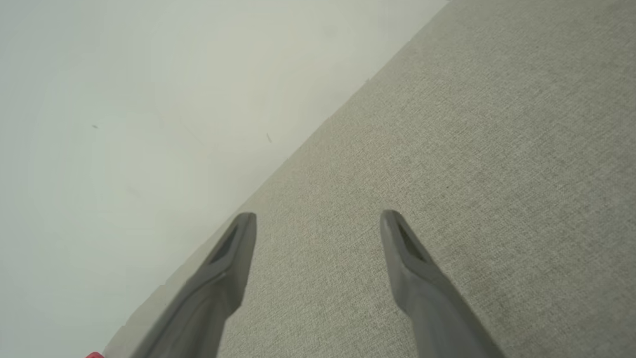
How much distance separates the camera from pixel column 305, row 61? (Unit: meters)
It's roughly 0.551 meters from the lens.
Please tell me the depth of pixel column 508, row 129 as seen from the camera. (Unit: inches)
It's about 7.6 inches away.
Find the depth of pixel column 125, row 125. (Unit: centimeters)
Pixel column 125, row 125 sits about 57.3 centimeters away.
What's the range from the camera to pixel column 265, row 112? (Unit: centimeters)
I'd estimate 58.7 centimeters.
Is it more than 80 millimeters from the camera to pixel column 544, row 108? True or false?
true
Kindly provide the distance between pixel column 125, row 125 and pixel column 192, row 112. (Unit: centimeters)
My estimate is 12.2 centimeters.
